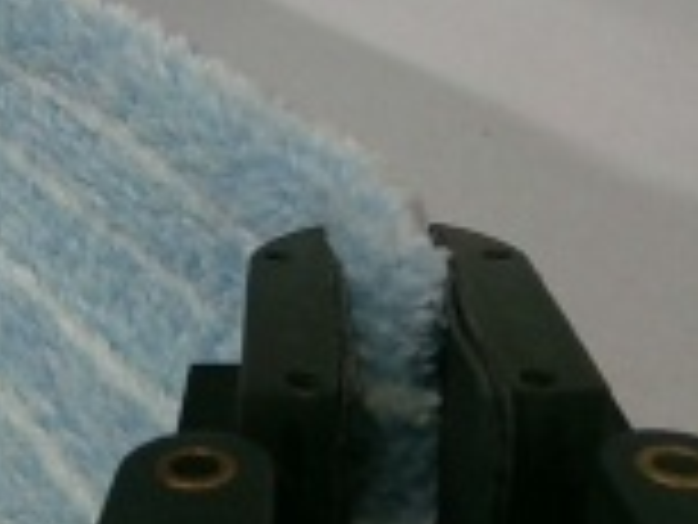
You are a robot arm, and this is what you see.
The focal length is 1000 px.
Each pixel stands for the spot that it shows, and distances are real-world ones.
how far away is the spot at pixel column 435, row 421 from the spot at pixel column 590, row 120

3 inches.

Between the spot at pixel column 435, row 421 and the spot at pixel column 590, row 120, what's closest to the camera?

The spot at pixel column 435, row 421.

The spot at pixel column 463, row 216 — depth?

6 inches.

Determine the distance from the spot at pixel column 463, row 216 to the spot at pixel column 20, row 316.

3 inches.

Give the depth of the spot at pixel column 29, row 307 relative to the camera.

6 inches.

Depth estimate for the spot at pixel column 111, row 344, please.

6 inches.

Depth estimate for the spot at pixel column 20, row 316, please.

6 inches.

